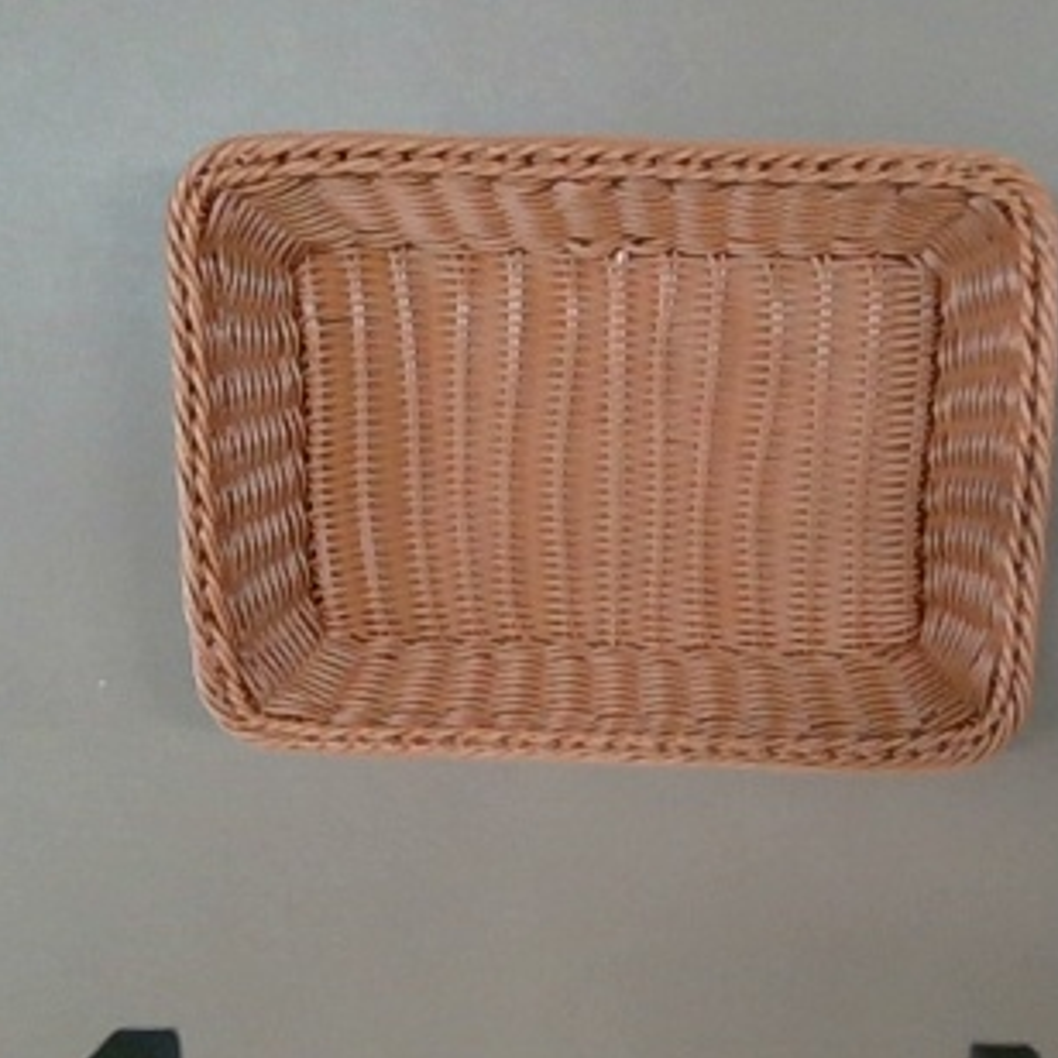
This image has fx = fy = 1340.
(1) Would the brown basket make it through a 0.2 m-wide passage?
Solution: nope
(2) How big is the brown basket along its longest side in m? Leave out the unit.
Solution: 0.34
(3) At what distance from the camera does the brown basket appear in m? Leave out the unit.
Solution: 0.58
